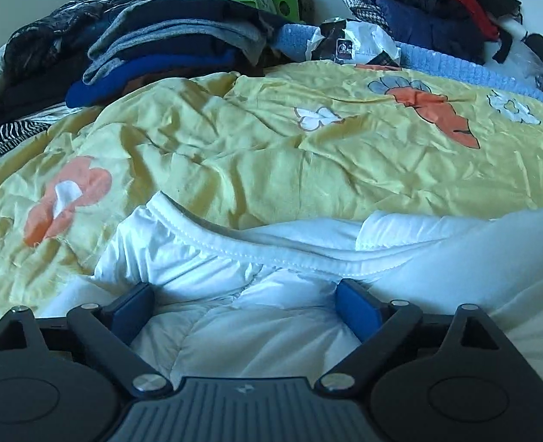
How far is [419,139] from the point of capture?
27.1cm

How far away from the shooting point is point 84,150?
0.239m

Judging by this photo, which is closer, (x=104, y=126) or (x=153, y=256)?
(x=153, y=256)

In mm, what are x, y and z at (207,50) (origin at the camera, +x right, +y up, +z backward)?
(-74, 206, -344)

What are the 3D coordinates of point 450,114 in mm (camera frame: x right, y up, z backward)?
(209, 119, -318)

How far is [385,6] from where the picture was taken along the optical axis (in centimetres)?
106.3

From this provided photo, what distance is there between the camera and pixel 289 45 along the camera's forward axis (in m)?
0.589

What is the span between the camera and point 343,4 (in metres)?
1.766

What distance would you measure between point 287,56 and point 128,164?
40.8 cm

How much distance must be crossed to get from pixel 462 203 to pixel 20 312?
260 mm

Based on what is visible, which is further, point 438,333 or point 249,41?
point 249,41

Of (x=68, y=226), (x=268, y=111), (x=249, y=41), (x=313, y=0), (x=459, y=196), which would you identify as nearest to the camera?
(x=68, y=226)

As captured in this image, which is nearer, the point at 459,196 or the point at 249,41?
the point at 459,196

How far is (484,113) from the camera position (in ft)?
1.090

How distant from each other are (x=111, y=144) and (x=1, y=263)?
131mm

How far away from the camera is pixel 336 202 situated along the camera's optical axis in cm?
20.5

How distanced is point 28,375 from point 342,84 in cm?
41.6

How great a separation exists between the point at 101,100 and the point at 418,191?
42.0 centimetres

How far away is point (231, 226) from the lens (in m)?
0.192

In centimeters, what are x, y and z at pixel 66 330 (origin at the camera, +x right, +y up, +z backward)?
(-6.0, -3.3, -7.7)

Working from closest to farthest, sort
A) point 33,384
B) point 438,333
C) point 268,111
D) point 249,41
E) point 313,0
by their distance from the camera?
point 33,384 < point 438,333 < point 268,111 < point 249,41 < point 313,0

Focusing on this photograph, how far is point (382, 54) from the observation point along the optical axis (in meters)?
0.490

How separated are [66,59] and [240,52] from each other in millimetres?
374
